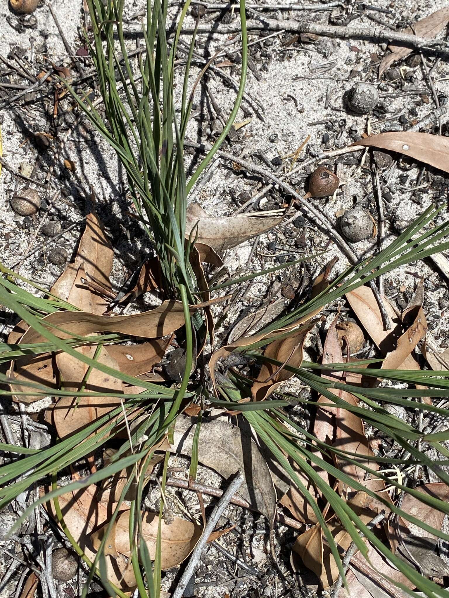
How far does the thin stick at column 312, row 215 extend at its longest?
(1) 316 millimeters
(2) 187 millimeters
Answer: (2) 187 millimeters
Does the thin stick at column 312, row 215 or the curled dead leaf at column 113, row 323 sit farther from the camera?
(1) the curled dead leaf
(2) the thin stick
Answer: (2) the thin stick
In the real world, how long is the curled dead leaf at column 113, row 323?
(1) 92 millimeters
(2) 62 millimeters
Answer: (1) 92 millimeters
